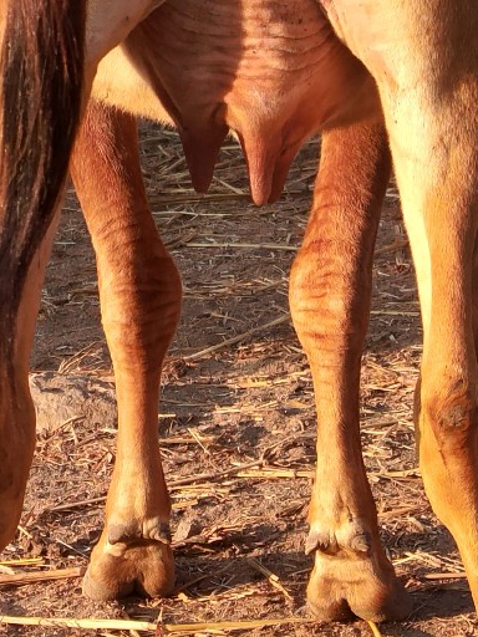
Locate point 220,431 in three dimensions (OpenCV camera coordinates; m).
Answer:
(-0.05, 0.34, 4.47)

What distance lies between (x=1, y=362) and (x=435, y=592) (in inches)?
60.7

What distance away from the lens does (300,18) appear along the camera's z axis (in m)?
2.54

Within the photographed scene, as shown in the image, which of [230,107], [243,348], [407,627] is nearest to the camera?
[230,107]

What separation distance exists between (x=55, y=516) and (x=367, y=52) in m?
1.97

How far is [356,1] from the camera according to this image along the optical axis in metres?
2.36

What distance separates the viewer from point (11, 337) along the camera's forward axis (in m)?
2.42

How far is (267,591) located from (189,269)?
2.38 meters

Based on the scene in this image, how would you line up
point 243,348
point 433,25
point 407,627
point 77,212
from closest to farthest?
point 433,25 < point 407,627 < point 243,348 < point 77,212

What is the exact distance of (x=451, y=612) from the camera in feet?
11.4

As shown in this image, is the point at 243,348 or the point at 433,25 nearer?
the point at 433,25

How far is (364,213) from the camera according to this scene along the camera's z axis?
140 inches

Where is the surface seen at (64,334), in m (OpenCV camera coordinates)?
(-0.62, 0.05, 5.23)

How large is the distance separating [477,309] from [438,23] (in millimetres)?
540

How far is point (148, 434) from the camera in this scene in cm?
368

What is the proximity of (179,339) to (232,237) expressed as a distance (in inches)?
39.8

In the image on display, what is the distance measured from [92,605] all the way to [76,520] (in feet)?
1.41

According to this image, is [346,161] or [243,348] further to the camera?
[243,348]

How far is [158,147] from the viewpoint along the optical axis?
24.0 ft

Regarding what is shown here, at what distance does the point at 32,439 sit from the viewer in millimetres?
2561

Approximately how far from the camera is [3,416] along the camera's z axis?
248 cm

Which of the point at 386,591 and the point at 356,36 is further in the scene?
the point at 386,591

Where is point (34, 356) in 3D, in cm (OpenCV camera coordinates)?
(-70, 13, 506)
